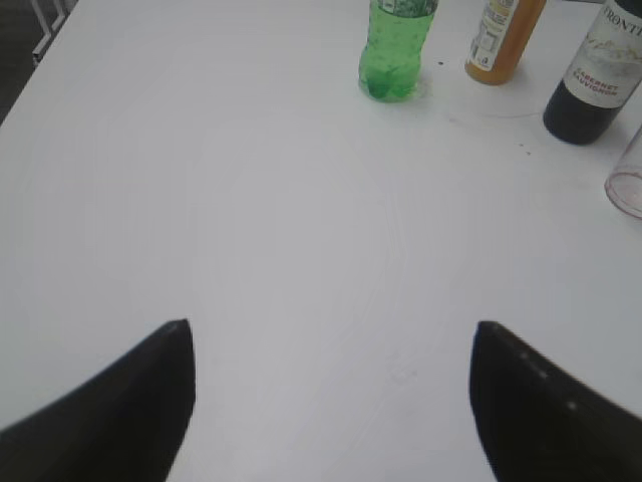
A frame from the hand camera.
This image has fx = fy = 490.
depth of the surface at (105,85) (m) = 0.464
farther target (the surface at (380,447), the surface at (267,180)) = surface at (267,180)
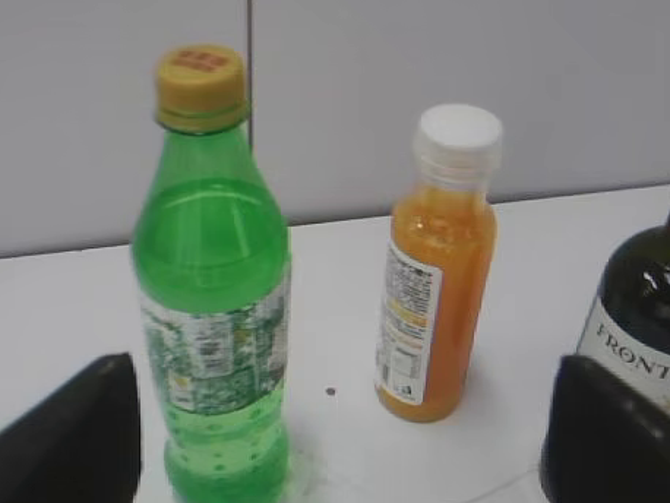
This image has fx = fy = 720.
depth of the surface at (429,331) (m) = 0.341
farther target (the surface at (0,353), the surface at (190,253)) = surface at (0,353)
